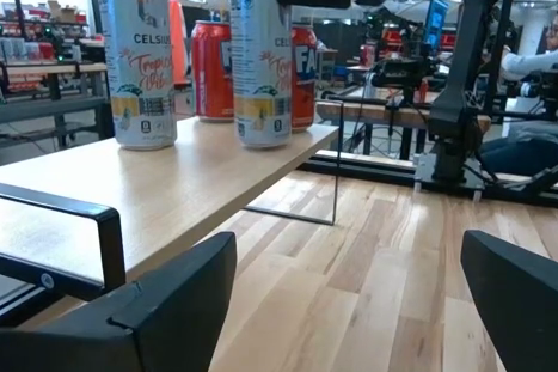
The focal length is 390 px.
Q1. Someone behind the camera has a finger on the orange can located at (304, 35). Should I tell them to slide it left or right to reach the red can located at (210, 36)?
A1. Left

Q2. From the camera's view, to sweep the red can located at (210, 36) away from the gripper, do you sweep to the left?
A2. Yes

